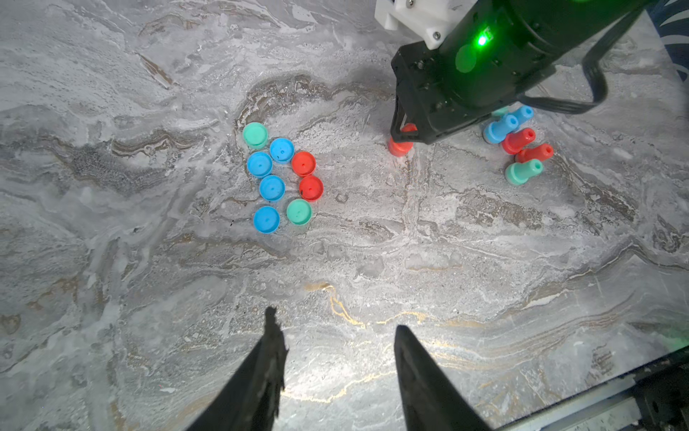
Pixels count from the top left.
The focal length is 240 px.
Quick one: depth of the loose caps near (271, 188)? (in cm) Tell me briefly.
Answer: 25.4 centimeters, roughly.
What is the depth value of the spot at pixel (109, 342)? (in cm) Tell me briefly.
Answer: The spot at pixel (109, 342) sits about 20.7 centimeters away.
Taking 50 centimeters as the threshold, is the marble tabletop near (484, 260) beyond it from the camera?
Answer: no
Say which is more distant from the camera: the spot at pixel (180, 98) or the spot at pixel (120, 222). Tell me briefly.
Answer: The spot at pixel (180, 98), I'd say.
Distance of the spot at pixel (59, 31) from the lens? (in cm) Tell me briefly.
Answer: Estimated at 25.6 centimeters.
